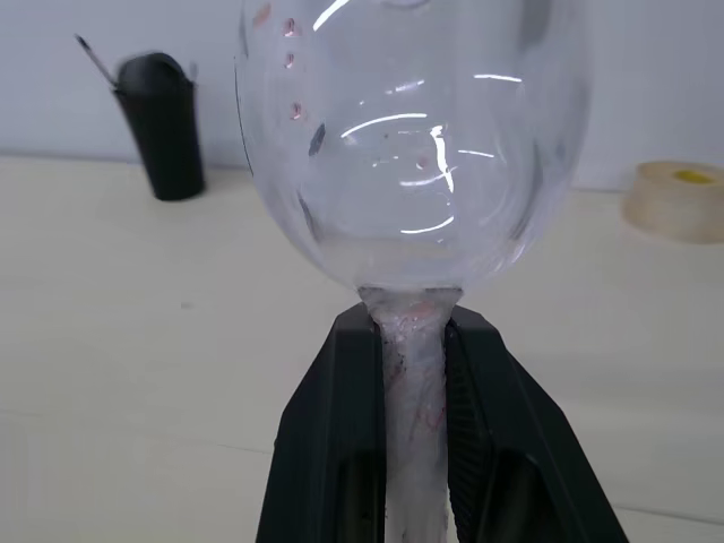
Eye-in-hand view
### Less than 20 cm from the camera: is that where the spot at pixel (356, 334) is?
Yes.

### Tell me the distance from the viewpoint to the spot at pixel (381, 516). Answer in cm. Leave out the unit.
6

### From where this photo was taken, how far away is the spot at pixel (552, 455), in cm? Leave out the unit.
6

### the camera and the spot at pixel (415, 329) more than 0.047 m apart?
Yes.

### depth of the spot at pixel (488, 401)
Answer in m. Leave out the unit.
0.06

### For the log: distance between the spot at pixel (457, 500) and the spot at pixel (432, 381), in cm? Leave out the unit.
2

